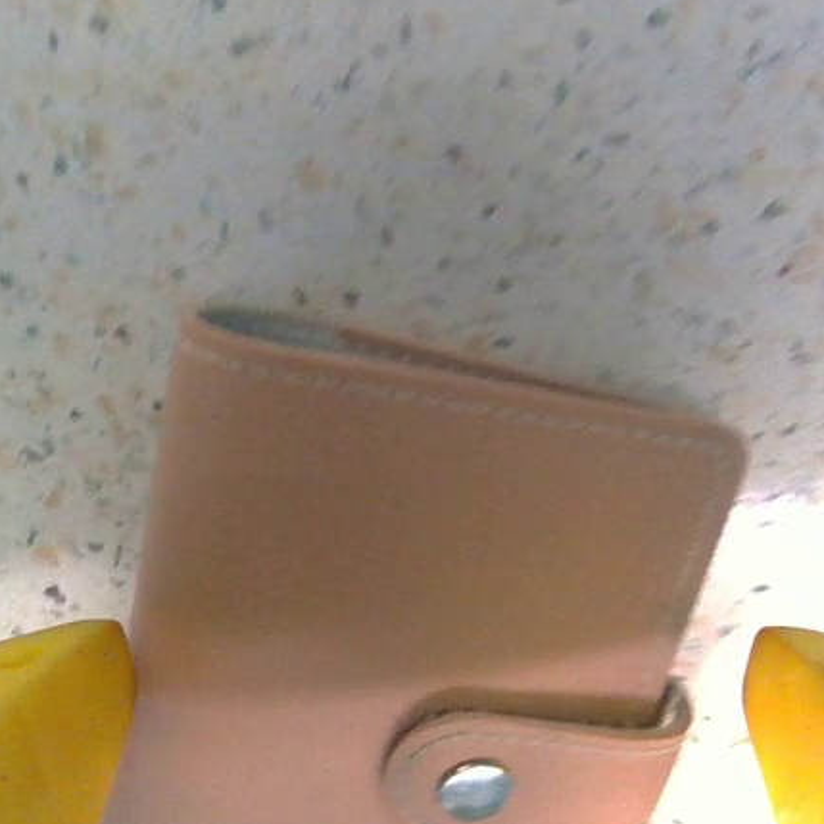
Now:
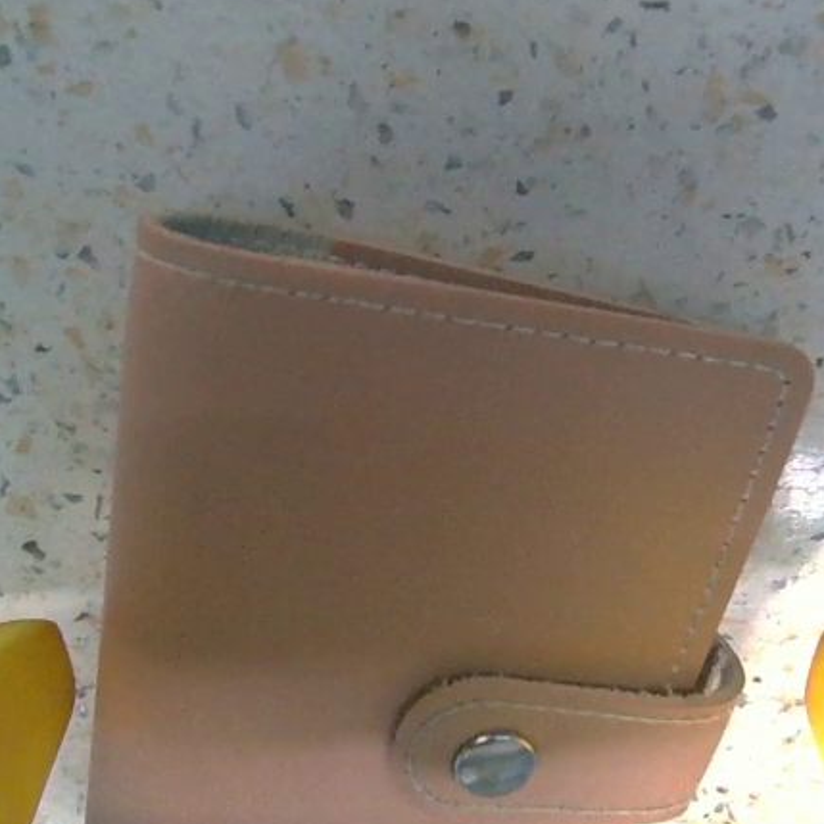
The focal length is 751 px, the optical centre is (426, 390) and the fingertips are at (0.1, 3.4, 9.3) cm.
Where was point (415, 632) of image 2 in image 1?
[405, 671]
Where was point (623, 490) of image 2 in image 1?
[587, 548]
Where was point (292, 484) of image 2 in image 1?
[304, 541]
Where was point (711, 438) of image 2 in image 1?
[662, 504]
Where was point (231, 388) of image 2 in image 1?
[255, 459]
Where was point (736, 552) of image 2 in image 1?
[683, 603]
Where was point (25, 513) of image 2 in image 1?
[50, 560]
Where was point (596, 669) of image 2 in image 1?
[566, 704]
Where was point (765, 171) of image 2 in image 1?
[708, 276]
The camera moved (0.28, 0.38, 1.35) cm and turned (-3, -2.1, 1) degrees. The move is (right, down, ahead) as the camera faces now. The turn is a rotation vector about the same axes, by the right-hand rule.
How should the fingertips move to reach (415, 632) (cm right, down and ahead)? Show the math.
In image 1: (405, 671)
Lens distortion: small
With the camera's turn undone = (405, 671) rotated by (3, 2.1, -1) degrees = (437, 627)
Shift in x = 437 - 415 = 22 px
Pixels from centre = 437 - 426 = 11 px
Depth = (focal length * move right - pixels from centre * move ahead) / shift = (751 * 0.28 - 11 * 1.35) / 22 = (210.28 - 14.85) / 22 = 195.43 / 22 = 8.9 cm
Right of the camera = (x - centre x) * depth / focal length = (415 - 426) * 8.9 / 751 = -0.1 cm
Down from the camera = (y - centre y) * depth / focal length = (632 - 390) * 8.9 / 751 = 2.9 cm
Offset = (right, down, depth) - fingertips = (-0.1, 2.9, 8.9) - (0.1, 3.4, 9.3) = (-0.2, -0.5, -0.4) cm
Between the fingers? yes
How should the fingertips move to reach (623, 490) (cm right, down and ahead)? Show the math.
In image 1: (587, 548)
Lens distortion: small
With the camera's turn undone = (587, 548) rotated by (3, 2.1, -1) degrees = (617, 505)
Shift in y = 505 - 490 = 15 px
Pixels from centre = 505 - 390 = 115 px
Depth = (focal length * move down - pixels from centre * move ahead) / shift = (751 * 0.38 - 115 * 1.35) / 15 = (285.38 - 155.25) / 15 = 130.13 / 15 = 8.7 cm
Right of the camera = (x - centre x) * depth / focal length = (623 - 426) * 8.7 / 751 = 2.3 cm
Down from the camera = (y - centre y) * depth / focal length = (490 - 390) * 8.7 / 751 = 1.2 cm
Offset = (right, down, depth) - fingertips = (2.3, 1.2, 8.7) - (0.1, 3.4, 9.3) = (2.2, -2.2, -0.6) cm
Between the fingers? no
